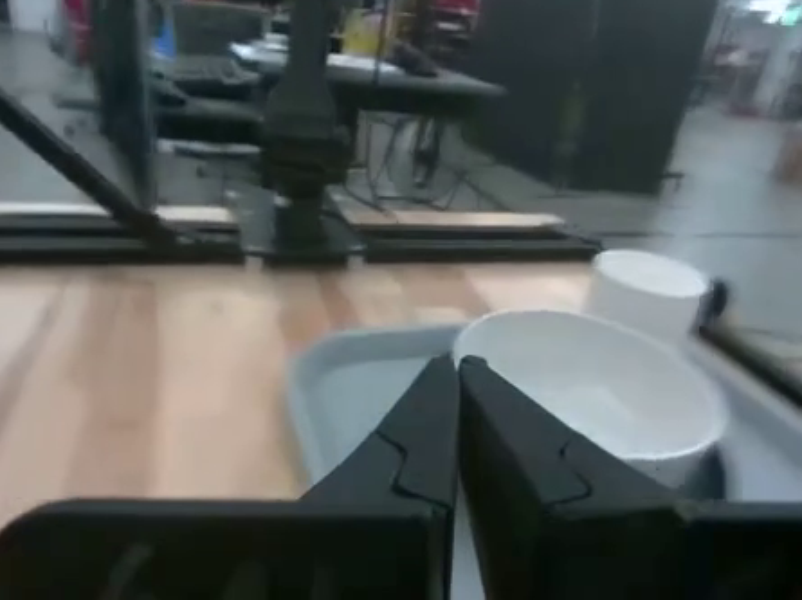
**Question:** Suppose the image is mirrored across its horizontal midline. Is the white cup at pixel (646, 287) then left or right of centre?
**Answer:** right

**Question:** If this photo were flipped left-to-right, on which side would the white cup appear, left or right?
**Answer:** left

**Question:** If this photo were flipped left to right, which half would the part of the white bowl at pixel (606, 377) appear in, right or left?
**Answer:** left

